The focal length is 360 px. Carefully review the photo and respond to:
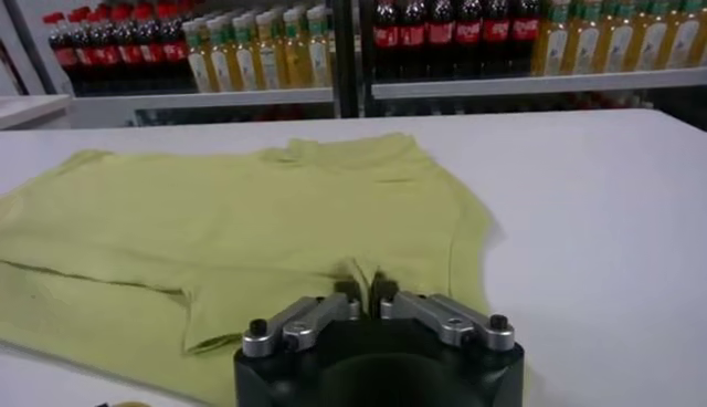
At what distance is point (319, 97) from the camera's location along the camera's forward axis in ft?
3.408

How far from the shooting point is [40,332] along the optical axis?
0.756ft

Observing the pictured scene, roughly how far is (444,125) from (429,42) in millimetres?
566

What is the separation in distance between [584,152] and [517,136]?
79 mm

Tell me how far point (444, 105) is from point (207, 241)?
1042 mm

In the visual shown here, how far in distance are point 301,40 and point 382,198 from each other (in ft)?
2.689

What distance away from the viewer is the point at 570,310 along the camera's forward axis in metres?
0.221

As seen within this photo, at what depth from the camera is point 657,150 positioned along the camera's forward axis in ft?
1.309

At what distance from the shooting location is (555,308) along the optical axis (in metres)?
0.223

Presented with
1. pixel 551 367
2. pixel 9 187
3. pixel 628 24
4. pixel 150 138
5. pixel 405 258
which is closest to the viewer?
pixel 551 367

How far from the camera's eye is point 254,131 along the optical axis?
1.781ft

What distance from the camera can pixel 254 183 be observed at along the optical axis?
39.1 centimetres

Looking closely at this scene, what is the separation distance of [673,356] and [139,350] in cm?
29.9

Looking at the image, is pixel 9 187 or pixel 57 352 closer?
pixel 57 352

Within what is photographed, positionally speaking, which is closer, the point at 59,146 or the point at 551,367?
the point at 551,367

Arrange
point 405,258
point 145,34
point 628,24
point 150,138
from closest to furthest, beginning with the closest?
point 405,258 → point 150,138 → point 628,24 → point 145,34

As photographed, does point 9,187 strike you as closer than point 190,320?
No

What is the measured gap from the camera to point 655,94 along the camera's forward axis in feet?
3.651

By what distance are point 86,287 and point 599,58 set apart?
1145mm

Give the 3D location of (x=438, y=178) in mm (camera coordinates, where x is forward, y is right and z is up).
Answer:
(367, 82, 27)

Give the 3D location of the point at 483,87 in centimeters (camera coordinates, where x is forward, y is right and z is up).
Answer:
(97.7, 34.1, 31.7)

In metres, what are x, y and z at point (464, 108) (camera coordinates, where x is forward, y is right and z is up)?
(1.177, 0.349, 0.313)

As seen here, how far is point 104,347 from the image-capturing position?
217mm
